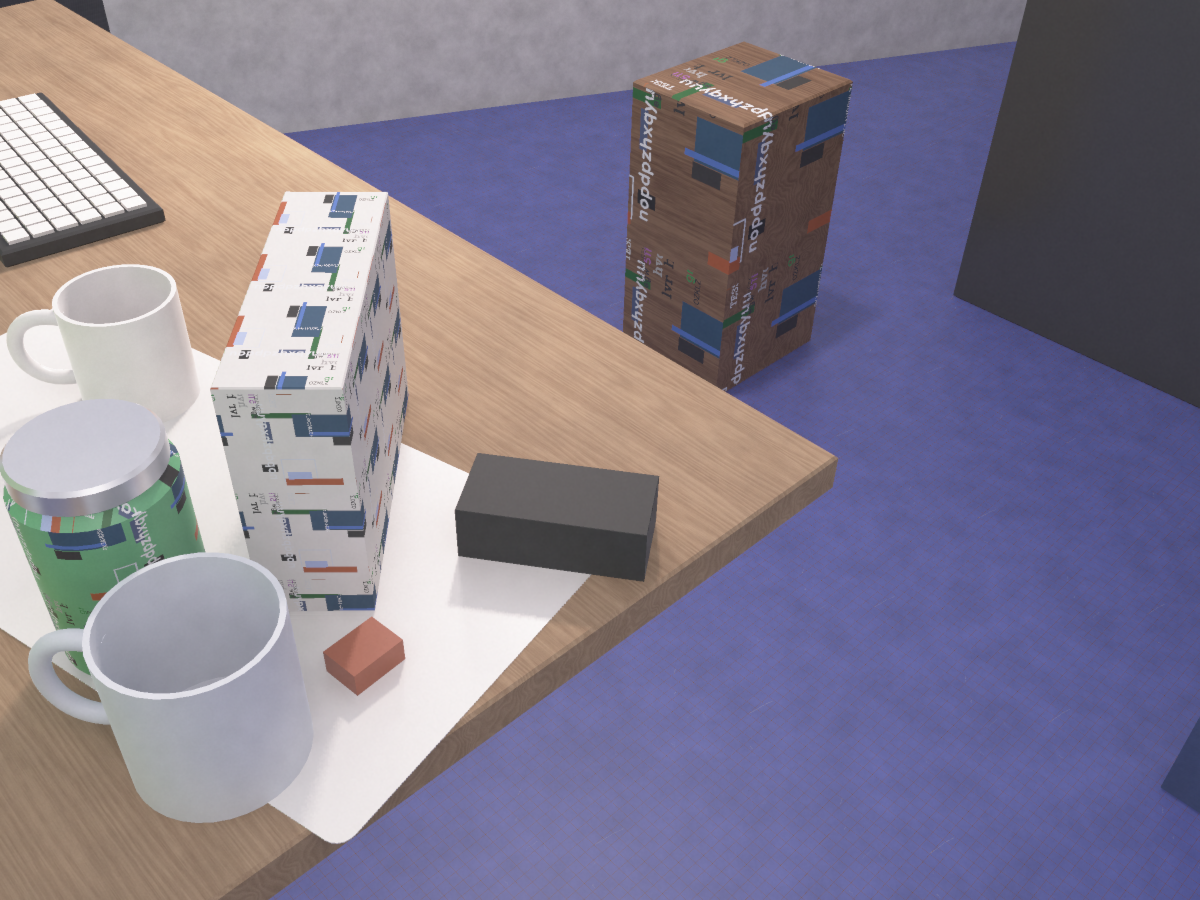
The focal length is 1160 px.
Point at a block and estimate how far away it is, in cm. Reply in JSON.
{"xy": [557, 516], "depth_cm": 64.7}
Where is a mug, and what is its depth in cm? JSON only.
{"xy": [188, 647], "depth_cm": 57.5}
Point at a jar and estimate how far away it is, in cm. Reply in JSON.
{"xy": [95, 502], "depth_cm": 52.1}
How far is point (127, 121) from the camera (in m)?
1.128
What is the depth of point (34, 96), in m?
1.127
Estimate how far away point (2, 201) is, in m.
0.966
